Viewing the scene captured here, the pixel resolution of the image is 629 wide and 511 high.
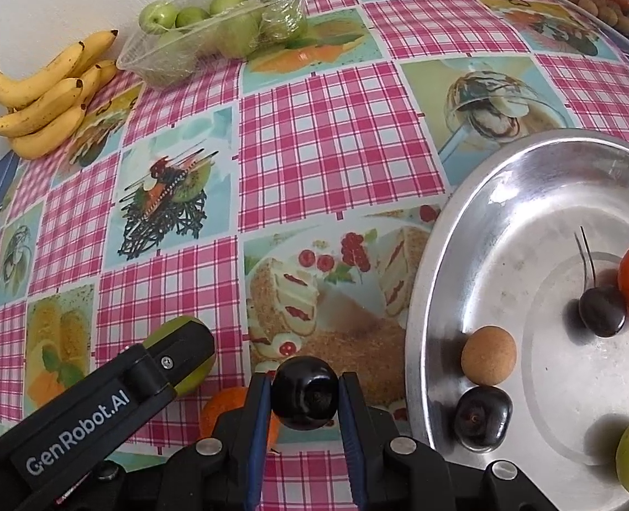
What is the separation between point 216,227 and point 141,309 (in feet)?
0.248

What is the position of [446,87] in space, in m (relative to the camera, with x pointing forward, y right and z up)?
(0.209, 0.094, 0.123)

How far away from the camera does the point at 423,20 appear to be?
0.813 feet

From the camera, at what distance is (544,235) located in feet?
0.511

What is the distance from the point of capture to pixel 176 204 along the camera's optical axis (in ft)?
0.756

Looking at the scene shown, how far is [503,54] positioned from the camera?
210 millimetres

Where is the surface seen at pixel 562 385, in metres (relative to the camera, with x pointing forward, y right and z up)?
(0.127, 0.126, -0.060)

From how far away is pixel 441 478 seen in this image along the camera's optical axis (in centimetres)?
5.9

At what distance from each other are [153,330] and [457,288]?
17.9 cm

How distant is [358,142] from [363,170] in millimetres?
23

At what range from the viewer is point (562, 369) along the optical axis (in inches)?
5.13

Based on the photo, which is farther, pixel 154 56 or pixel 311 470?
pixel 154 56

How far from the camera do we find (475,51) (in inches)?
8.52

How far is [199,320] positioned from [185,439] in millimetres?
71

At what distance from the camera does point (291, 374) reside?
115 millimetres

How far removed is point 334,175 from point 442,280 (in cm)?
9.9

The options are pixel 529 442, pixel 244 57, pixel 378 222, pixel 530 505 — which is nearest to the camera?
pixel 530 505

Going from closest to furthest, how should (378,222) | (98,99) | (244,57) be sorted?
(378,222), (244,57), (98,99)

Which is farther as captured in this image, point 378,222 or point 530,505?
point 378,222

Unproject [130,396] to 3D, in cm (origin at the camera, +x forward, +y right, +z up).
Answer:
(7.3, -4.8, -3.6)

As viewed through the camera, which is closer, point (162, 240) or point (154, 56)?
point (162, 240)

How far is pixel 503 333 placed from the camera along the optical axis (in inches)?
5.12

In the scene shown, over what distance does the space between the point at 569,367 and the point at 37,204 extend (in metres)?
0.501
